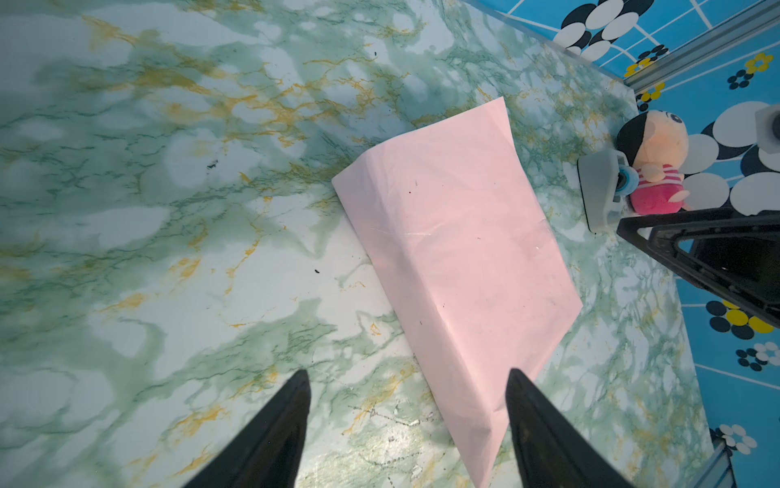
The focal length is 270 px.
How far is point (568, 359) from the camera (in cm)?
35.8
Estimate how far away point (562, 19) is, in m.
0.48
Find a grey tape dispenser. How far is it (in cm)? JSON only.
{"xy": [601, 190], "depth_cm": 41.9}
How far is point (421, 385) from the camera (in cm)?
25.3
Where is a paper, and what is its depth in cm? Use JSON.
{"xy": [456, 261], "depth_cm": 20.1}
